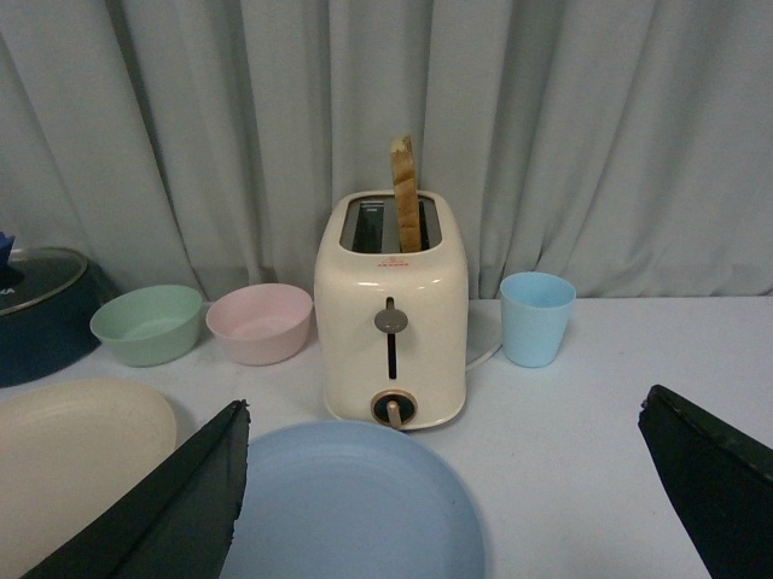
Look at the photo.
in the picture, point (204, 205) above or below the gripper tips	above
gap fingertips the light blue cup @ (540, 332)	40.6 cm
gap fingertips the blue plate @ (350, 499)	30.4 cm
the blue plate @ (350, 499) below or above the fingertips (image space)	below
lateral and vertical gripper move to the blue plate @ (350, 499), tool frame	3.7 cm to the left / 25.2 cm down
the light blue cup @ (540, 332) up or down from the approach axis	down
